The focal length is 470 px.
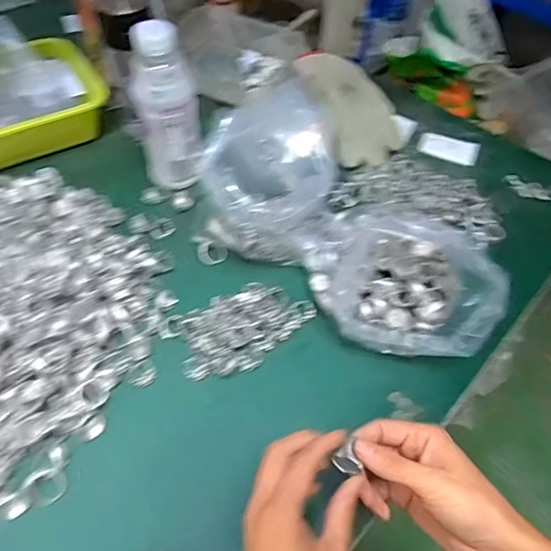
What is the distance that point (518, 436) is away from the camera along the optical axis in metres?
1.195

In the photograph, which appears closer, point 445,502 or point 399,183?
point 445,502

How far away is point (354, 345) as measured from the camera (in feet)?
1.588

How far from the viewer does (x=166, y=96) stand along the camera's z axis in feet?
1.712

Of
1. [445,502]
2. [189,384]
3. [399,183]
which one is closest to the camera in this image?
[445,502]

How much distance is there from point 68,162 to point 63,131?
4.2 centimetres

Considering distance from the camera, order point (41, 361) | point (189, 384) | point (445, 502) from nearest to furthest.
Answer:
point (445, 502), point (41, 361), point (189, 384)

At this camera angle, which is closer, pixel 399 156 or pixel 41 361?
pixel 41 361

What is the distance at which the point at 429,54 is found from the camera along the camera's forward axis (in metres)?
1.406

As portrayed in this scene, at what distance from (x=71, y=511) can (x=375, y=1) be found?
2223 mm

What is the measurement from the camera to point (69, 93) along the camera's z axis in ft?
2.137

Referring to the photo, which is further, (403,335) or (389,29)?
(389,29)

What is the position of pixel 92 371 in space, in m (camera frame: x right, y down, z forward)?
(-0.172, 0.090, 0.444)

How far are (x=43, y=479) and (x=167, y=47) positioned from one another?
1.412 feet

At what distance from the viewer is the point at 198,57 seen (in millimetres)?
842

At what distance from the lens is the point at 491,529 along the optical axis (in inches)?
11.42

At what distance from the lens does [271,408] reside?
17.73 inches

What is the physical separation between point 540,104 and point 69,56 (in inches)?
55.41

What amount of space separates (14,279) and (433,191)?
0.505 m

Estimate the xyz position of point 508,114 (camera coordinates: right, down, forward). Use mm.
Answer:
(813, -563, 1650)

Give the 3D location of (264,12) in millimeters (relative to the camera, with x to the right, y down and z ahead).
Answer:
(-52, -1297, 2336)

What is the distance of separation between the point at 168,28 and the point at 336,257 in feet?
0.974

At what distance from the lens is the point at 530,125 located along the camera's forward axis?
5.325 ft
